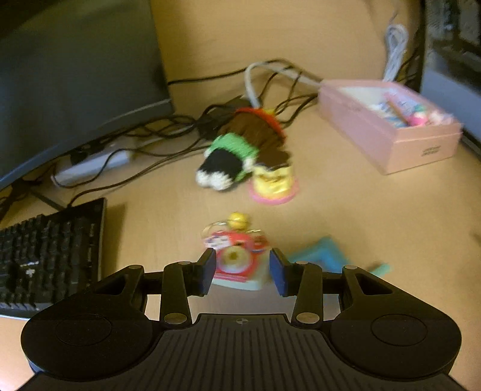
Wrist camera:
**Question:** What's the physical length of the crocheted doll at (x=252, y=132)? I need it in m. No need to be exact. Reply in plain English.
**Answer:** Maybe 0.12 meters.

**Question:** Which one is more in the foreground, the black keyboard at (x=71, y=253) or the pink box at (x=393, y=148)? Reply in plain English.
**Answer:** Closer: the black keyboard

